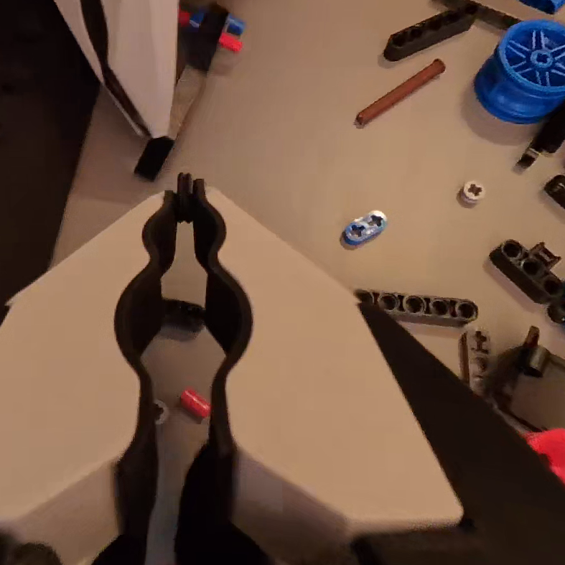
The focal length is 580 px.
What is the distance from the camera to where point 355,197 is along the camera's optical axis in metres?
0.21

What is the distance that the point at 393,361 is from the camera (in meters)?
0.09

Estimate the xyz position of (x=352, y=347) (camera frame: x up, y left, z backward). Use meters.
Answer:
(-0.009, -0.009, -0.090)

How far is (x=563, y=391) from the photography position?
194 millimetres

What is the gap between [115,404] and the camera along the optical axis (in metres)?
0.07

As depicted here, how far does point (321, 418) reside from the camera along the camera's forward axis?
3.09 inches

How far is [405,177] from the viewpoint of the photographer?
0.21 m

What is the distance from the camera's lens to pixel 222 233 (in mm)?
113

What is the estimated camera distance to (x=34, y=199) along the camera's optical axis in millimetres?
178

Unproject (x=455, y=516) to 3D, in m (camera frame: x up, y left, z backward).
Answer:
(-0.026, -0.018, -0.070)
